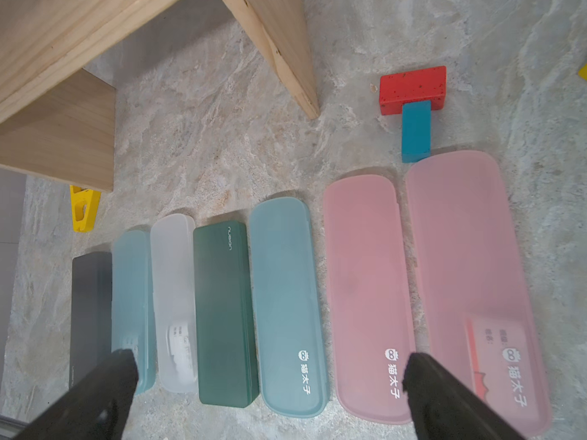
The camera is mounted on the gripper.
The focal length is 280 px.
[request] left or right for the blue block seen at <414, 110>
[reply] The blue block seen at <414, 110>? right.
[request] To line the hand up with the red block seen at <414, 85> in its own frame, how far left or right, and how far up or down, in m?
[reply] The alignment correction needed for the red block seen at <414, 85> in the gripper frame is 0.140 metres to the right and 0.056 metres up.
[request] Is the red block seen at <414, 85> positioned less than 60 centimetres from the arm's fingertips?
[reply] Yes
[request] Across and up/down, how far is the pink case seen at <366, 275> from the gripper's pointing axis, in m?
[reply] To line the gripper up with the pink case seen at <366, 275> in its own frame, it should move 0.098 metres to the right and 0.110 metres down.
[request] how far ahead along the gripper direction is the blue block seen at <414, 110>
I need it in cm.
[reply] 22.5 centimetres.
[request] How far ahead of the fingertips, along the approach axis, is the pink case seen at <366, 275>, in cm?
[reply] 16.9 centimetres ahead.
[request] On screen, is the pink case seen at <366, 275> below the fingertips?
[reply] No.
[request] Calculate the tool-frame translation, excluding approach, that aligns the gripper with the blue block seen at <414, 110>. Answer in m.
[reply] It's 0.140 metres to the right and 0.036 metres up.
